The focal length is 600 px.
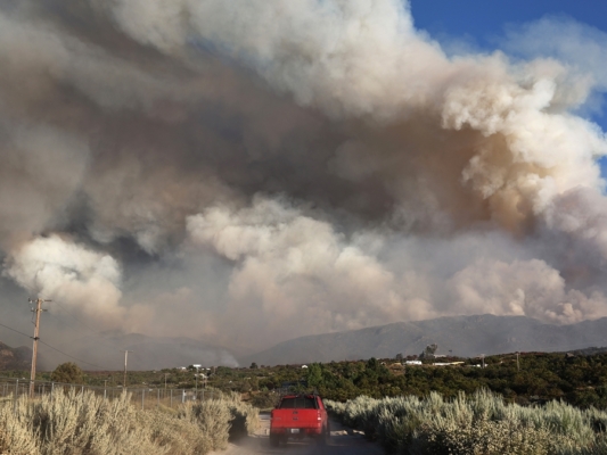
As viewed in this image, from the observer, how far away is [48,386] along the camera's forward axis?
1615 inches

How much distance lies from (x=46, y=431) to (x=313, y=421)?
34.5ft

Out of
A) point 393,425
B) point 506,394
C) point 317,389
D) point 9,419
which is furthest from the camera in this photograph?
point 317,389

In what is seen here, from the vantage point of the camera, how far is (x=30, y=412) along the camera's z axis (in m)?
11.1

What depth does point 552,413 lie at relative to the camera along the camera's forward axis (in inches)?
592

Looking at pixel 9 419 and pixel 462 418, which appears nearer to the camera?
pixel 9 419

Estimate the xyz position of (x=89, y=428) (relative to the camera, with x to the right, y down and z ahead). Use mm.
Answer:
(-3783, 3554, 10619)

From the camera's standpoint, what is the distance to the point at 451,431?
1153 cm

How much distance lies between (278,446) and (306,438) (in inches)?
48.2

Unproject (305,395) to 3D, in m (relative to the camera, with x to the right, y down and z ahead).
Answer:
(0.08, 5.67, 20.33)

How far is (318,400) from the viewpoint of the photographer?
799 inches

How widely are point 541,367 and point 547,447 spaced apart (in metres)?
49.2

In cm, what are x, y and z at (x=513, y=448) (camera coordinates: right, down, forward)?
(344, 364, 992)

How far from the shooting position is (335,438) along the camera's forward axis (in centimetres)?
2374

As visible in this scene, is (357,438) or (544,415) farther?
(357,438)

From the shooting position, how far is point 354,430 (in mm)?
28356

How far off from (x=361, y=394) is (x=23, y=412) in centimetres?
3898

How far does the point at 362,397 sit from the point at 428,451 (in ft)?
80.6

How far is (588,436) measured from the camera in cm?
1150

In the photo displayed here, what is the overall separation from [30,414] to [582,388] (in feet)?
124

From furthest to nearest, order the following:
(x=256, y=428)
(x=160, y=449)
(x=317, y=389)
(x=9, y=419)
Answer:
(x=317, y=389)
(x=256, y=428)
(x=160, y=449)
(x=9, y=419)

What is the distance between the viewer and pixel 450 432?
11492 mm

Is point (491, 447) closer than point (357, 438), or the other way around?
point (491, 447)
